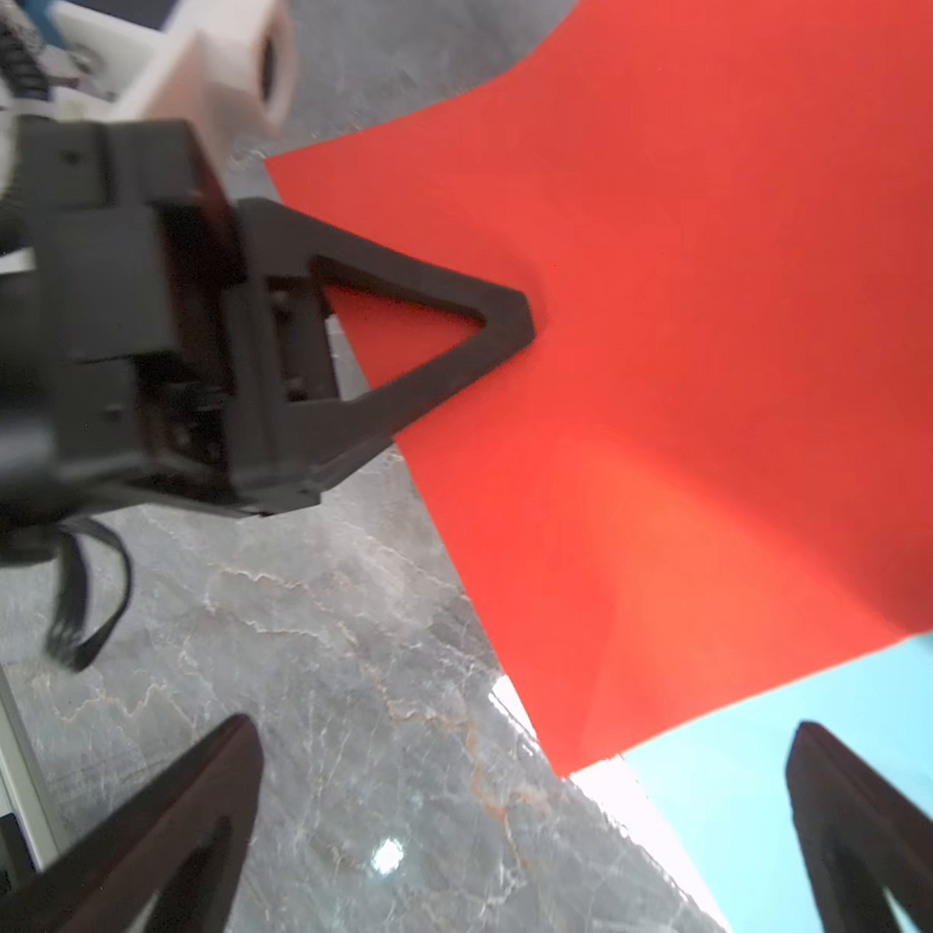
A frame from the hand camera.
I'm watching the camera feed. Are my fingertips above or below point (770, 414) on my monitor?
below

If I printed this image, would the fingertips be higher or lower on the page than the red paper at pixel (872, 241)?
lower

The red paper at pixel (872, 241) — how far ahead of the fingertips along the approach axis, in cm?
7 centimeters

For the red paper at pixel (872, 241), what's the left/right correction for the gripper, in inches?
3 inches right

